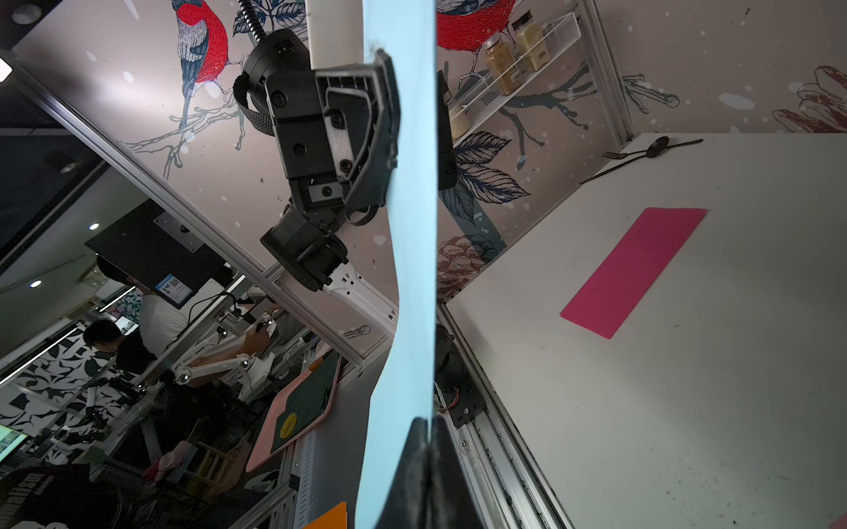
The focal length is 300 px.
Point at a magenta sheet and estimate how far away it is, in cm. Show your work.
Location: (613, 291)
Edge pixels: (584, 327), (676, 208)
Span in the image = sqrt((676 - 584)^2 + (327 - 208)^2) = 150 px
Real span ≈ 29.6 cm
Depth = focal length * real span / span in the image = 300 * 29.6 / 150 = 59.2 cm
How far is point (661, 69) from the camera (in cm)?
70.4
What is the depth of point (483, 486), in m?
0.457
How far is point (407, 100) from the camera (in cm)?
9.1
